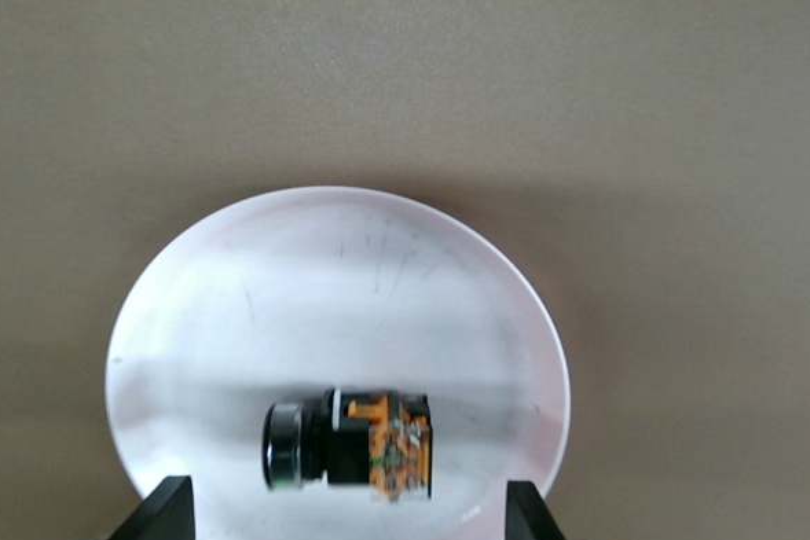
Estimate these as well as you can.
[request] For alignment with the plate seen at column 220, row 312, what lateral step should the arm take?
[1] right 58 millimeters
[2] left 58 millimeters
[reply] 2
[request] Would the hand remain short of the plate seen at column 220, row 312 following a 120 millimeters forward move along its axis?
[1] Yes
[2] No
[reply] 2
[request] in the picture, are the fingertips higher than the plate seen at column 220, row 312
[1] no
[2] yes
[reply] 1
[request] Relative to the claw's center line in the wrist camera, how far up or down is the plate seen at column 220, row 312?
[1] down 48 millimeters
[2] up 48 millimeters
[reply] 2
